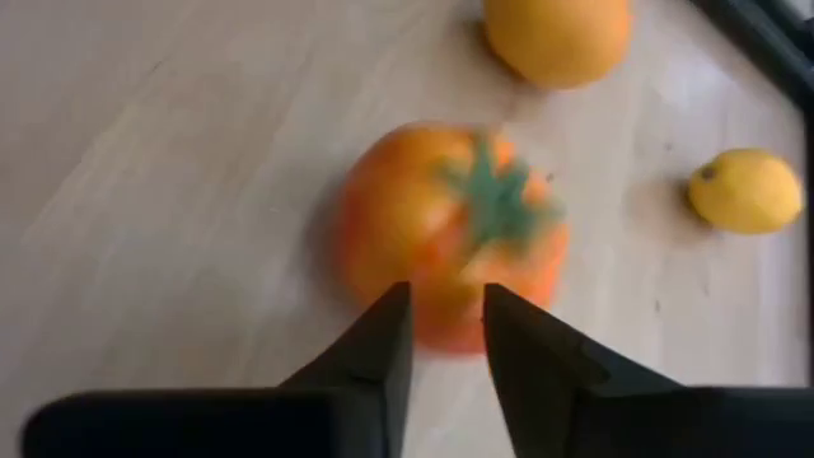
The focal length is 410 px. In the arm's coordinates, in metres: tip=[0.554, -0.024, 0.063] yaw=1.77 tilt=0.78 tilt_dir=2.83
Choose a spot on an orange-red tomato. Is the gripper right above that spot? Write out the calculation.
Orange-red tomato: pixel (448, 242)
Going straight down, the gripper lands at: (436, 304)
Offset right in the picture ≈ 0.000 m
Offset up in the picture ≈ 0.016 m
Picture right, in the arm's axes = (cos(yaw), sin(yaw)) = (cos(1.77), sin(1.77)) = (-0.198, 0.980)
Picture up, in the arm's axes = (-sin(yaw), cos(yaw)) = (-0.980, -0.198)
Move = offset right × picture right + offset up × picture up = 0.000 × (-0.198, 0.980) + 0.016 × (-0.980, -0.198) = (-0.016, -0.003) m
Goal = tip + move = (0.554, -0.024) + (-0.016, -0.003) = (0.538, -0.027) m
Distance to move = √((-0.016)² + (-0.003)²) = 0.016 m
Lined up (within 0.02 m)? 0.016 < 0.02, so yes
